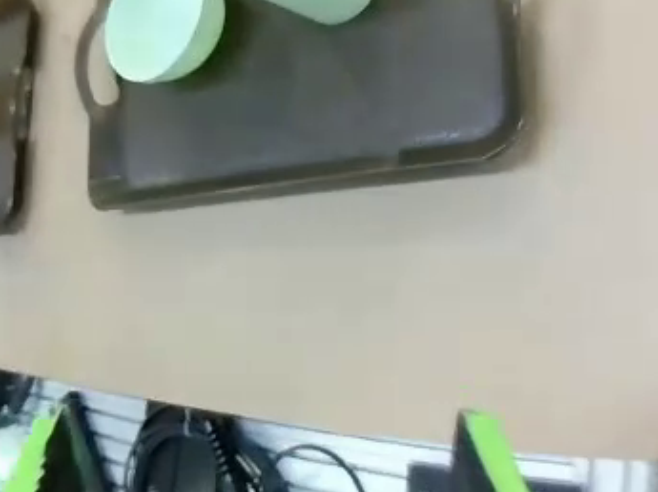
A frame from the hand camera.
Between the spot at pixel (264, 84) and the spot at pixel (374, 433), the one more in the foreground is the spot at pixel (374, 433).
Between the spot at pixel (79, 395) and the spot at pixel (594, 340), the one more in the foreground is the spot at pixel (594, 340).
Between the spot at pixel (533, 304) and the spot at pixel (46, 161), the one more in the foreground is the spot at pixel (533, 304).
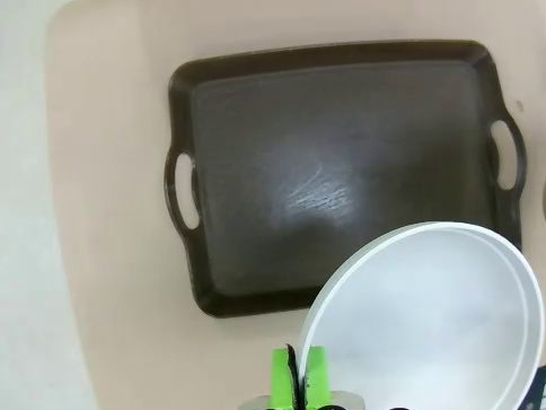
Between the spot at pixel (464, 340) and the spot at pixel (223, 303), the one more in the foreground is the spot at pixel (464, 340).
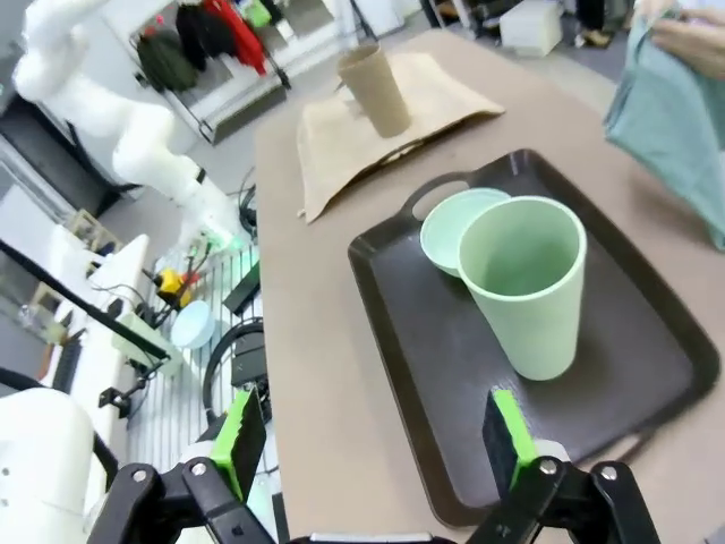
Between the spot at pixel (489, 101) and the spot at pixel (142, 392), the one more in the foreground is the spot at pixel (489, 101).
